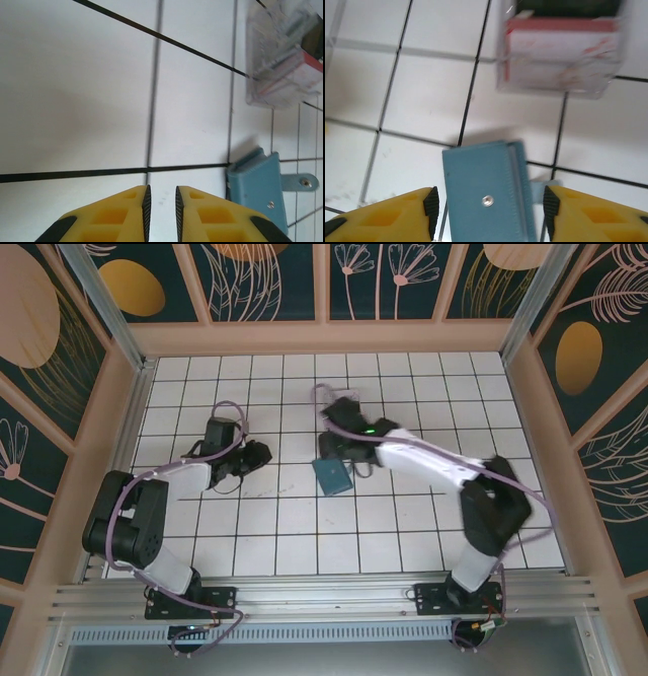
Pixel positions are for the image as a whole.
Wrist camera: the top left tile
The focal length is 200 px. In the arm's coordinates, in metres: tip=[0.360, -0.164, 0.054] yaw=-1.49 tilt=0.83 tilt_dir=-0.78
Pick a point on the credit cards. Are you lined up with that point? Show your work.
Credit cards: at (303, 66)
Spot straight below the gripper: (118, 177)
Gap right in the image: about 0.170 m
Gap up in the image: about 0.095 m
Image right, in the arm's axes = (cos(yaw), sin(yaw)) = (cos(-1.49), sin(-1.49)) = (0.081, -0.997)
Image up, in the arm's axes = (-sin(yaw), cos(yaw)) = (0.997, 0.081)
Move = gap right * image right + gap up * image up = 0.170 * (0.081, -0.997) + 0.095 * (0.997, 0.081) = (0.108, -0.162) m
Target = tip + move = (0.360, -0.164) + (0.108, -0.162) = (0.468, -0.326) m
Length of the move = sqrt(0.108^2 + (-0.162)^2) = 0.195 m
Lined up (within 0.02 m)? 0.195 >= 0.02, so no
